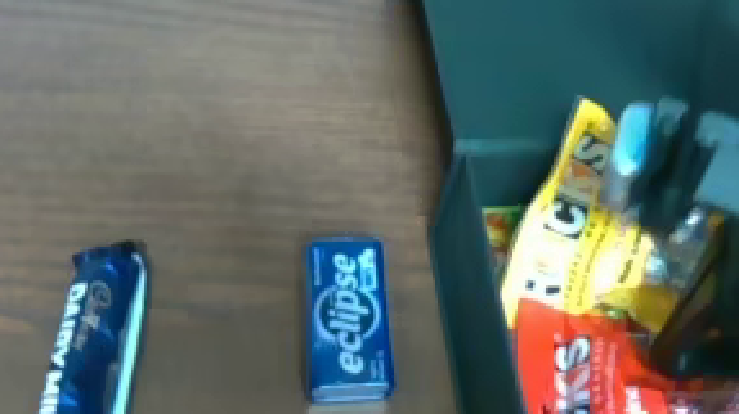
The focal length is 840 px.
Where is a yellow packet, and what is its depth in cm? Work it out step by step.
Pixel: (575, 268)
Edge pixels: (589, 308), (593, 103)
Span in the image = sqrt((593 - 589)^2 + (308 - 103)^2) = 205 px
Actual span ≈ 9.8 cm
Depth = focal length * actual span / span in the image = 840 * 9.8 / 205 = 40.2 cm
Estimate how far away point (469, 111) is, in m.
0.406
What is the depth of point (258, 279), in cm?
42.1
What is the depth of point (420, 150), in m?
0.489
